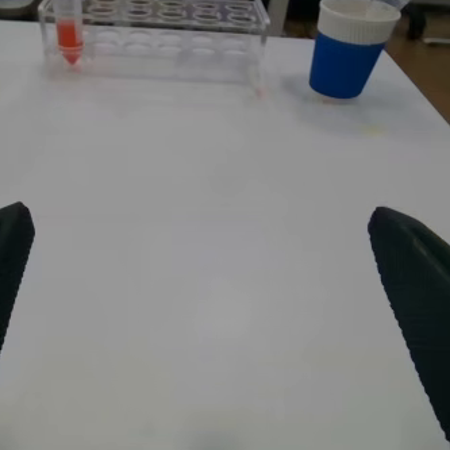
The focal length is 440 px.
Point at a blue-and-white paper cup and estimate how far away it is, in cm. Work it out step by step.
Location: (358, 19)
Edge pixels: (316, 43), (380, 52)
Size in pixels = √((380 - 316)² + (52 - 43)²) = 65 px
Real size ≈ 6.4 cm
Depth = focal length × real size / size in pixels = 440 × 6.4 / 65 = 43.3 cm
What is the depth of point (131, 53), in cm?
49.9
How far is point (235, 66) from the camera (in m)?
0.536
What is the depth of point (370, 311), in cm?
28.4
